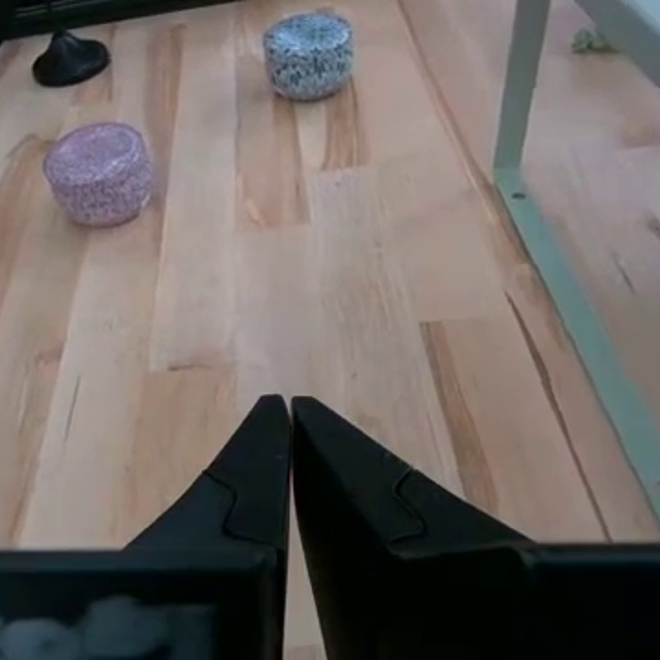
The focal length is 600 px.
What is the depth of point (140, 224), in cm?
36.3
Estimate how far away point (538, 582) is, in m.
0.034
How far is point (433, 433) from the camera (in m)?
0.245
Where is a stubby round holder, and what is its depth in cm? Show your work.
Location: (308, 46)
Edges: (265, 61), (353, 52)
Apparent span = √((353 − 265)² + (61 − 52)²) = 88 px
Physical span ≈ 6.0 cm
Distance from the camera = focal length × physical span / apparent span = 600 × 6.0 / 88 = 40.9 cm
